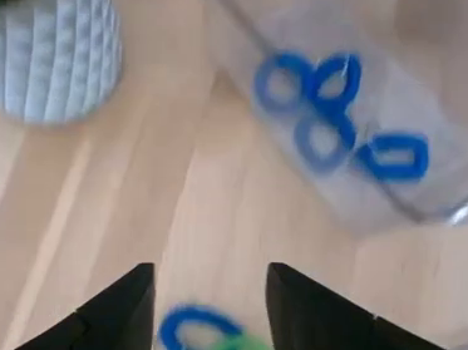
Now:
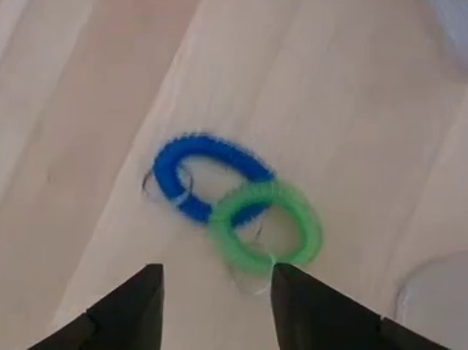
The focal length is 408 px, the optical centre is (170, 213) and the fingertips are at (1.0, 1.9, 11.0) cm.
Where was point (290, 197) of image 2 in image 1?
[253, 344]
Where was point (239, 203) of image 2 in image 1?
out of view
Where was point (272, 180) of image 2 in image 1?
[241, 333]
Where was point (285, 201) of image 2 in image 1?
[251, 345]
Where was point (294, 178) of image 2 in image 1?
[256, 326]
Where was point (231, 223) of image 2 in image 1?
out of view
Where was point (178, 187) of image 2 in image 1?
[177, 345]
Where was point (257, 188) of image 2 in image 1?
[230, 341]
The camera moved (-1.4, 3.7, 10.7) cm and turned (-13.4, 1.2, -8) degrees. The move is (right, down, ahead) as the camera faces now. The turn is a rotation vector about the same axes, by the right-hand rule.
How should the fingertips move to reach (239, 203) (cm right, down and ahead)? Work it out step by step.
In image 1: out of view, so can't triangulate
Depth ≈ 18.5 cm
Right of the camera = (x - centre x) · depth / focal length = (239 - 170) · 18.5 / 408 = 3.1 cm
Down from the camera = (y - centre y) · depth / focal length = (203 - 213) · 18.5 / 408 = -0.5 cm
Offset = (right, down, depth) - fingertips = (3.1, -0.5, 18.5) - (1.0, 1.9, 11.0) = (2.1, -2.4, 7.5) cm
Between the fingers? no
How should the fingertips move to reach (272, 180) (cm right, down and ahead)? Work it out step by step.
In image 1: (241, 333)
Lens distortion: small
Without the rotation = (241, 333) rotated by (13.4, -1.2, 8) degrees = (219, 242)
Parallax in y = 242 - 180 = 62 px
Pixels from centre = 242 - 213 = 29 px
Depth = (focal length · move down - pixels from centre · move ahead) / parallax = (408 · 3.7 - 29 · 10.7) / 62 = (1509.6 - 310.3) / 62 = 1199.3 / 62 = 19.3 cm
Right of the camera = (x - centre x) · depth / focal length = (272 - 170) · 19.3 / 408 = 4.8 cm
Down from the camera = (y - centre y) · depth / focal length = (180 - 213) · 19.3 / 408 = -1.6 cm
Offset = (right, down, depth) - fingertips = (4.8, -1.6, 19.3) - (1.0, 1.9, 11.0) = (3.8, -3.5, 8.3) cm
Between the fingers? no
